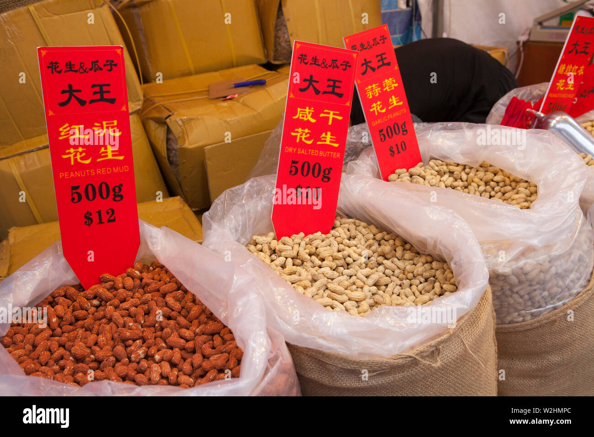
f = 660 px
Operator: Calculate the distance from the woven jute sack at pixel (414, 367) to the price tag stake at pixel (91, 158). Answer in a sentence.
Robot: The distance separating the woven jute sack at pixel (414, 367) and the price tag stake at pixel (91, 158) is roughly 604 millimetres.
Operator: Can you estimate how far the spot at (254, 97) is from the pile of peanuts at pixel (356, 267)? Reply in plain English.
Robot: Straight-line distance, the pile of peanuts at pixel (356, 267) to the spot at (254, 97): 633 millimetres.
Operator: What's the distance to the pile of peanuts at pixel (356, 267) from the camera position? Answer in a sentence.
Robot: Along the camera's viewing axis, the pile of peanuts at pixel (356, 267) is 1175 millimetres out.
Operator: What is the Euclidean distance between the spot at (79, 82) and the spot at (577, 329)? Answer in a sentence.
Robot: The spot at (577, 329) lies at a distance from the spot at (79, 82) of about 936 millimetres.
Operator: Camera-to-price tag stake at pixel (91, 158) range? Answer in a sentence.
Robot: The camera is separated from the price tag stake at pixel (91, 158) by 1079 millimetres.
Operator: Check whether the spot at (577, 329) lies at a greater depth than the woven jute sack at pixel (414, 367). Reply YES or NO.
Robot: YES.
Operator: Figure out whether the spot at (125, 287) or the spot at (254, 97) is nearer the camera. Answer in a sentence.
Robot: Comparing how far the spot at (254, 97) and the spot at (125, 287) are from the camera, the nearer is the spot at (125, 287).
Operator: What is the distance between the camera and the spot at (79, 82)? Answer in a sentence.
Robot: The distance between the camera and the spot at (79, 82) comes out to 1049 millimetres.
